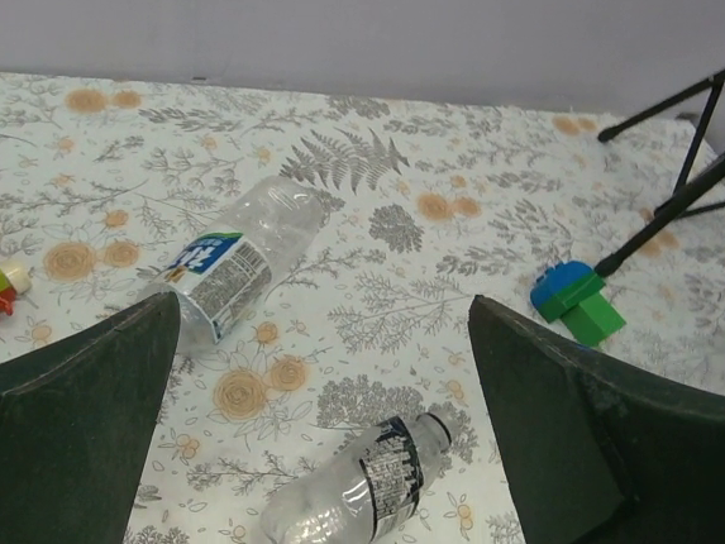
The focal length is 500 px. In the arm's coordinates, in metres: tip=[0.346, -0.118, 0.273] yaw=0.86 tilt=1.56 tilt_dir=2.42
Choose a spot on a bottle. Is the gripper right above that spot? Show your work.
Bottle: pixel (247, 249)
Spot straight below the gripper: (242, 497)
Error right in the image ~ -0.020 m
Error up in the image ~ 0.156 m
Image right, in the arm's axes = (cos(yaw), sin(yaw)) = (cos(0.86), sin(0.86)) = (0.652, 0.758)
Image up, in the arm's axes = (-sin(yaw), cos(yaw)) = (-0.758, 0.652)
Move = error right * image right + error up * image up = -0.020 * (0.652, 0.758) + 0.156 * (-0.758, 0.652) = (-0.131, 0.087) m
Target = tip + move = (0.346, -0.118) + (-0.131, 0.087) = (0.215, -0.031) m
Length of the move = sqrt((-0.131)**2 + 0.087**2) = 0.157 m
Lined up (within 0.02 m)? 0.157 >= 0.02, so no
